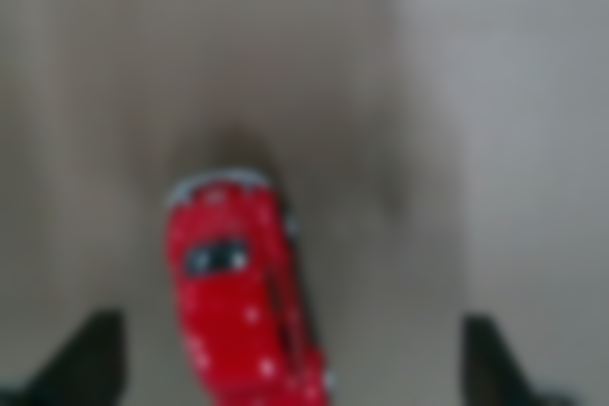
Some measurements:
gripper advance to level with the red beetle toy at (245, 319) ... 3.2 cm
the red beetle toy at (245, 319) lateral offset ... left by 2.0 cm
